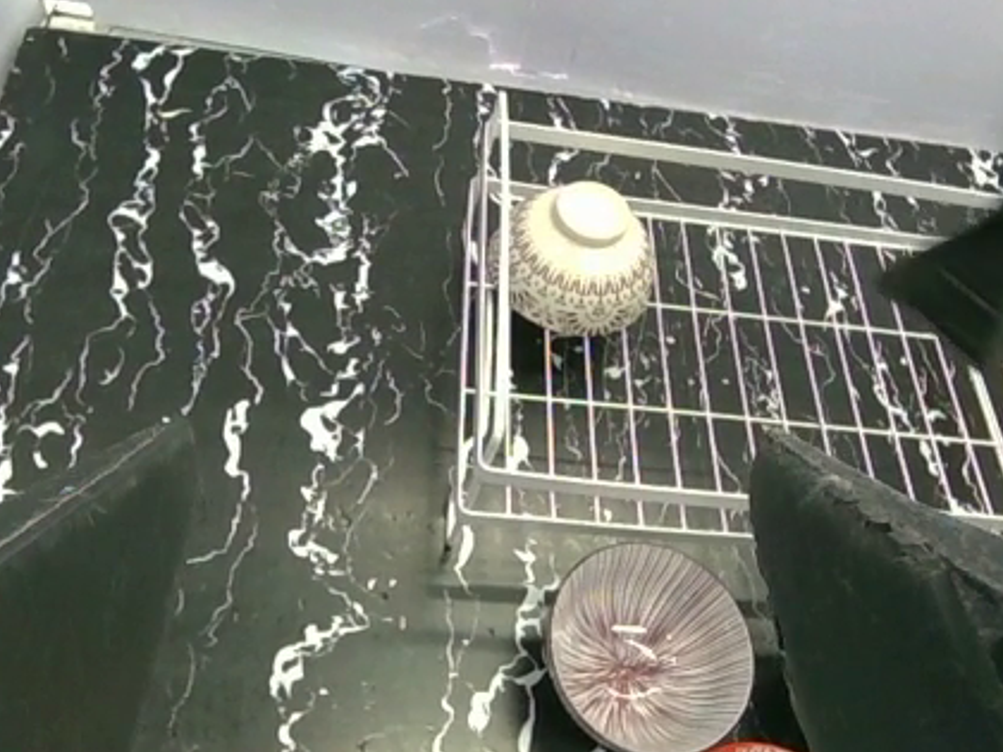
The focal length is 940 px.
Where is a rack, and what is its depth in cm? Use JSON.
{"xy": [624, 430], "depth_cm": 62.8}
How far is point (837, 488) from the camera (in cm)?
11.3
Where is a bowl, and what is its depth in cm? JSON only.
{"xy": [650, 655], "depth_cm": 52.5}
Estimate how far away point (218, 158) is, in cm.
69.9
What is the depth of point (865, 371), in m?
0.697
